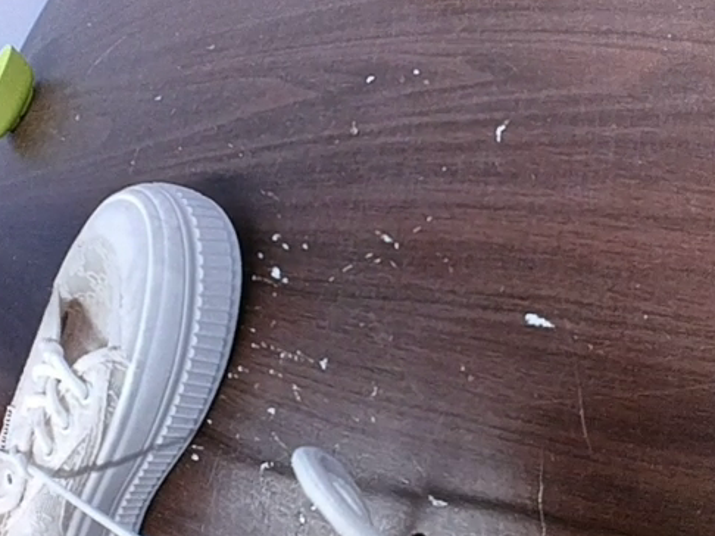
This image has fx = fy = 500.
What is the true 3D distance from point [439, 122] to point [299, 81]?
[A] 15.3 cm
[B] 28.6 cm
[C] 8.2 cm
C
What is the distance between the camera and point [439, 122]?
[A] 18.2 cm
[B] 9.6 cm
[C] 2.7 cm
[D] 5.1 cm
A
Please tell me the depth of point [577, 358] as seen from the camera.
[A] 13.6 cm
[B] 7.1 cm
A
